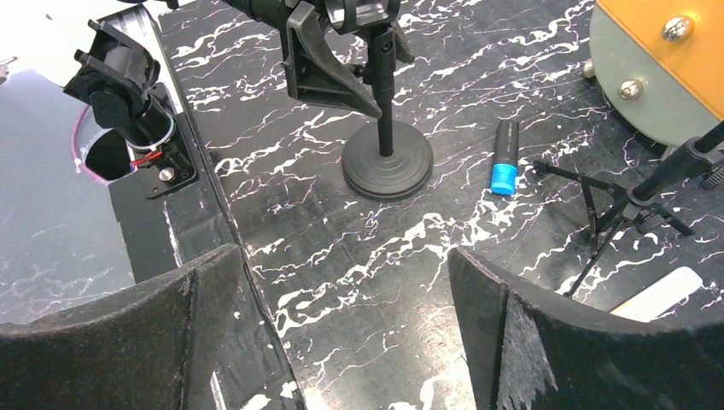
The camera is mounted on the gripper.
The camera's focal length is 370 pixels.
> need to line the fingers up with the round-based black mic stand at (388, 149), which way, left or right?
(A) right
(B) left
A
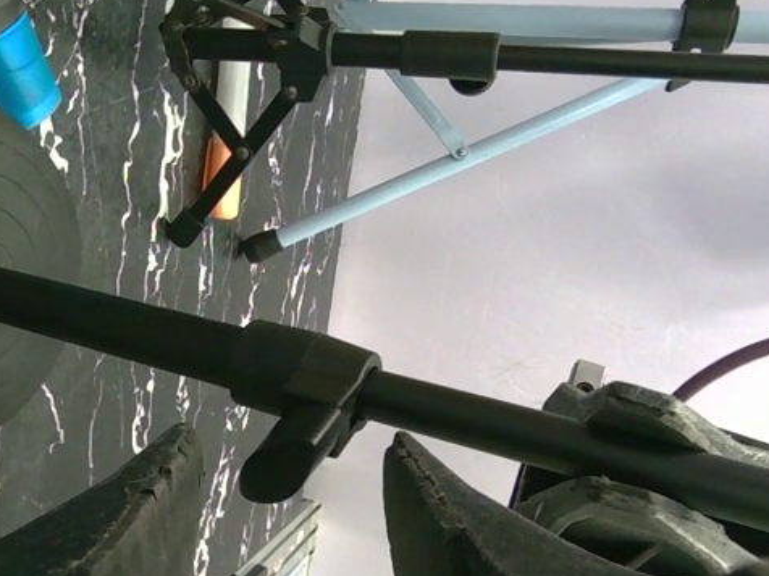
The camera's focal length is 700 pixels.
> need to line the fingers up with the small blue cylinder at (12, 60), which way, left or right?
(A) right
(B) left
B
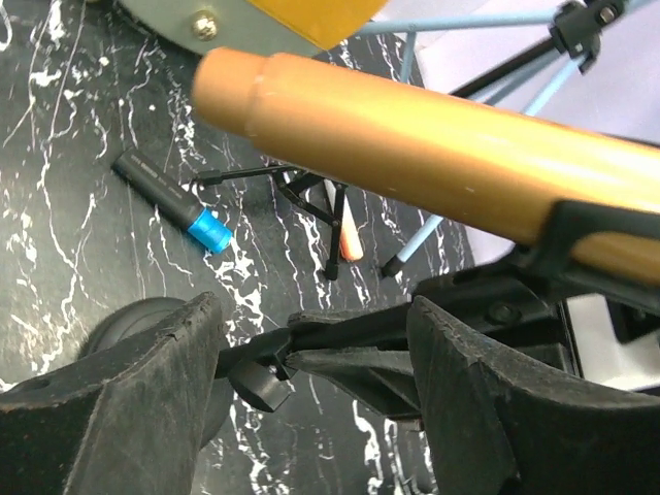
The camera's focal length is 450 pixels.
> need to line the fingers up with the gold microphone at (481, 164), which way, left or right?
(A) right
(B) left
A
